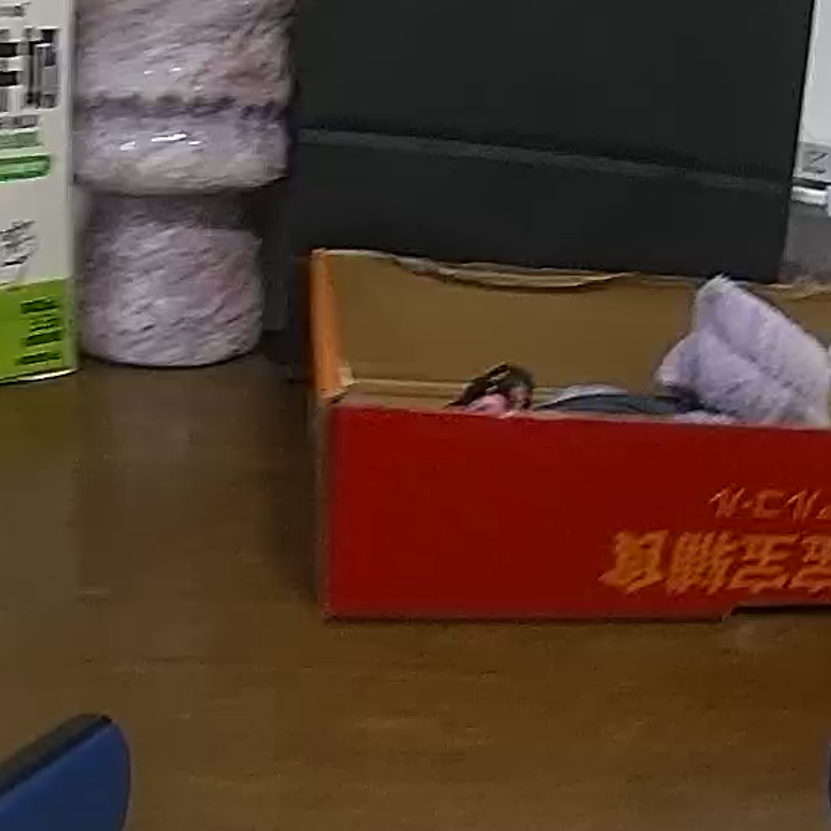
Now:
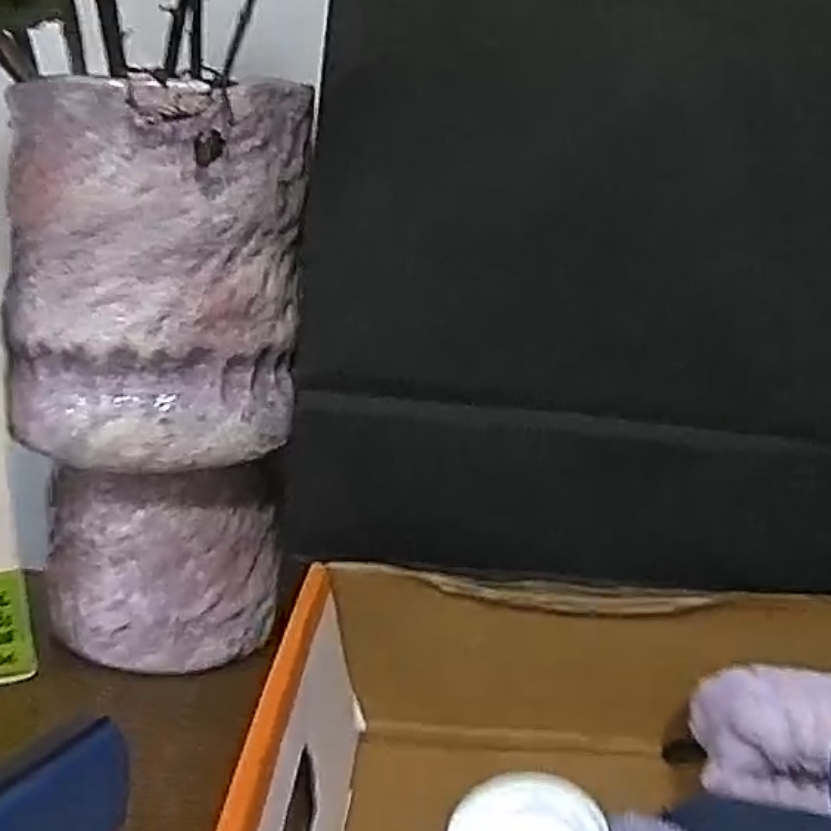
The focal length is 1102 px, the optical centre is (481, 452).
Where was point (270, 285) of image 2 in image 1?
[274, 56]
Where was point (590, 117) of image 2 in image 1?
out of view
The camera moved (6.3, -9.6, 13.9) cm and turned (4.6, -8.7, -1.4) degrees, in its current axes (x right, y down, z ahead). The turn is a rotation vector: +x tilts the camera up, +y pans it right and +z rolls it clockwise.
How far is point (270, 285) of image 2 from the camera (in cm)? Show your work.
In image 1: (274, 56)
Lens distortion: too large to triangulate
Depth ~ 41.5 cm
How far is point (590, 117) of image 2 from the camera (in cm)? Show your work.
In image 1: out of view, so can't triangulate
Depth ~ 37.8 cm
